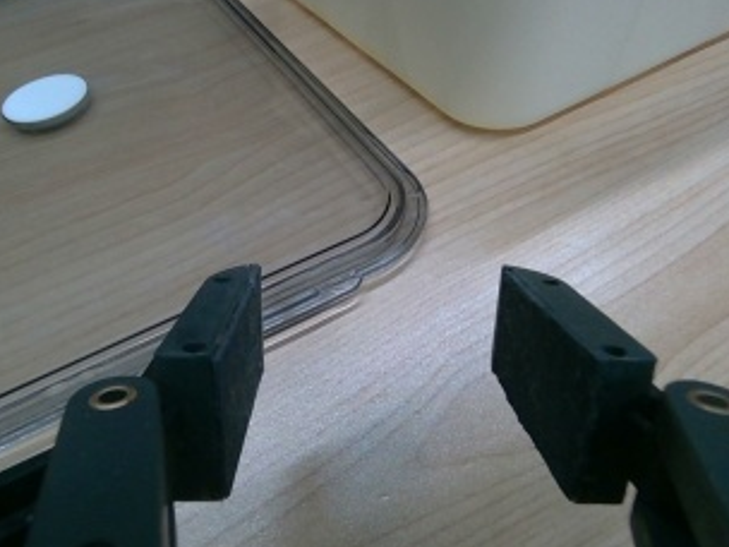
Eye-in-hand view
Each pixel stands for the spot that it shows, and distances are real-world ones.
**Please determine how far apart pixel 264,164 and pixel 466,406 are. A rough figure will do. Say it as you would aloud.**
eleven centimetres

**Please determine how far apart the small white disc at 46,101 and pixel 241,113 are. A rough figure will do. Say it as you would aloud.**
eight centimetres

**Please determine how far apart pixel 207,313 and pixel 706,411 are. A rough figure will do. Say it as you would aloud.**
seven centimetres

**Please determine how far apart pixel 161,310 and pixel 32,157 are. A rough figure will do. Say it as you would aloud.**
ten centimetres

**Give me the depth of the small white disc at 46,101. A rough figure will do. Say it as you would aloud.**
twenty-one centimetres

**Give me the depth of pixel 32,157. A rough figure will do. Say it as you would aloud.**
nineteen centimetres

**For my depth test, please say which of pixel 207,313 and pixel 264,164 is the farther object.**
pixel 264,164

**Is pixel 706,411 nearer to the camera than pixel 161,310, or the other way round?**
pixel 706,411

